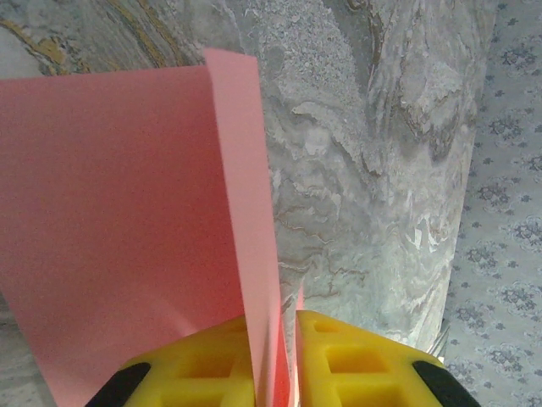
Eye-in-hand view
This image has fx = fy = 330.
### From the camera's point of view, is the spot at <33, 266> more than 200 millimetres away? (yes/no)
No.

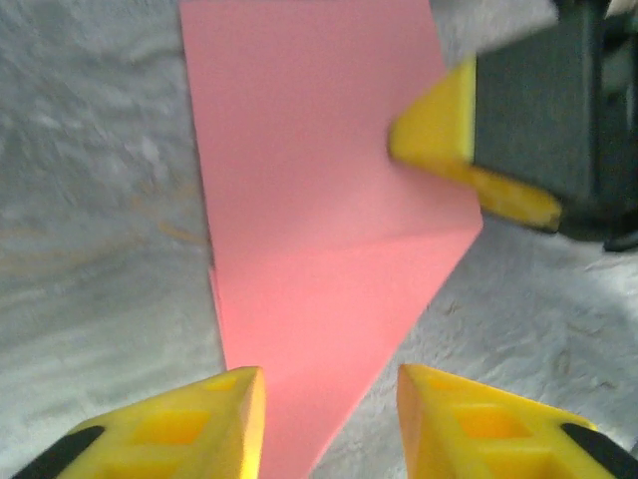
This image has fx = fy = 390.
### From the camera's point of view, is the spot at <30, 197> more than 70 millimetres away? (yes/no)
Yes.

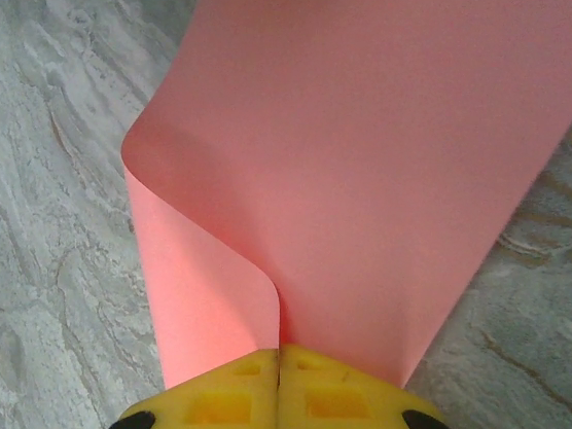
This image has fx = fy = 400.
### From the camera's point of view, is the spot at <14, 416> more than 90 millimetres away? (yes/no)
Yes.

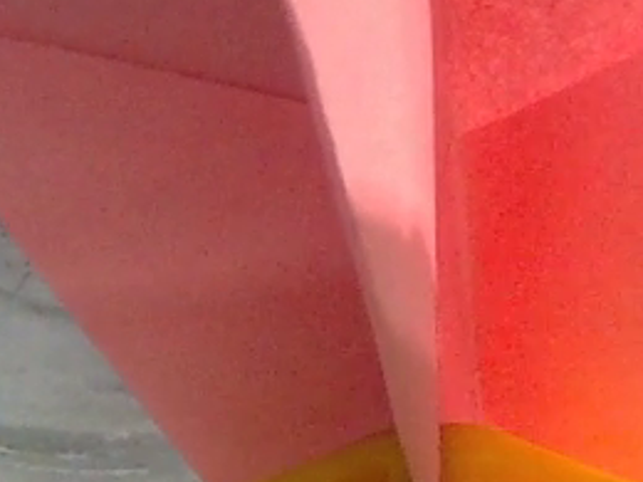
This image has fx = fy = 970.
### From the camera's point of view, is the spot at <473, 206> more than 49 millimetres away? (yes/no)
Yes.

